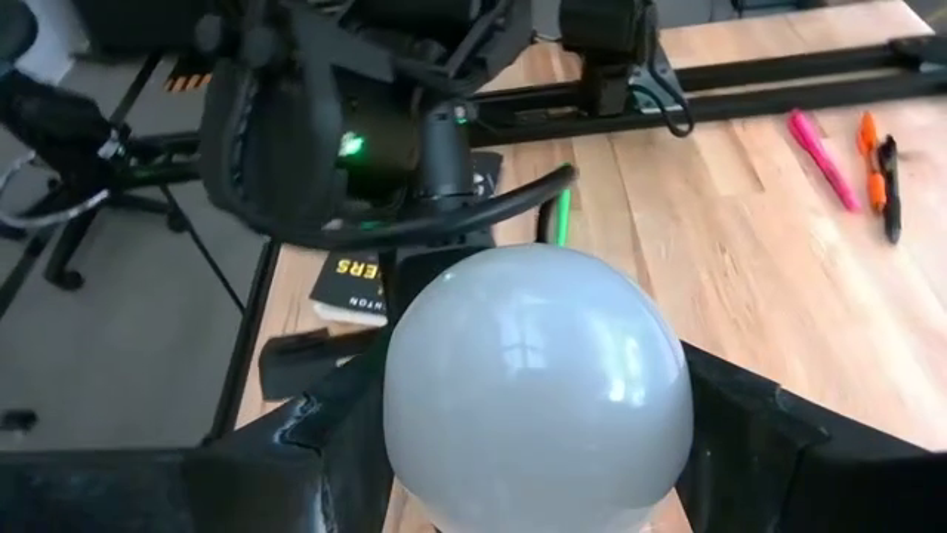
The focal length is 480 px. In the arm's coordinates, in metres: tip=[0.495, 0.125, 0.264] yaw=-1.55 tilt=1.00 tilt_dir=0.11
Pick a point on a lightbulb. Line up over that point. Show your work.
Lightbulb: pixel (536, 381)
Going straight down, the gripper lands at: (529, 350)
Gap right in the image ≈ 0.002 m
Gap up in the image ≈ -0.020 m
Image right, in the arm's axes = (cos(yaw), sin(yaw)) = (cos(-1.55), sin(-1.55)) = (0.021, -1.000)
Image up, in the arm's axes = (-sin(yaw), cos(yaw)) = (1.000, 0.021)
Move = gap right × image right + gap up × image up = 0.002 × (0.021, -1.000) + (-0.020) × (1.000, 0.021) = (-0.020, -0.002) m
Target = tip + move = (0.495, 0.125) + (-0.020, -0.002) = (0.475, 0.123) m
Length of the move = √((-0.020)² + (-0.002)²) = 0.02010 m
Lined up to begin with (within 0.02 m)? 0.02010 ≥ 0.02, so no
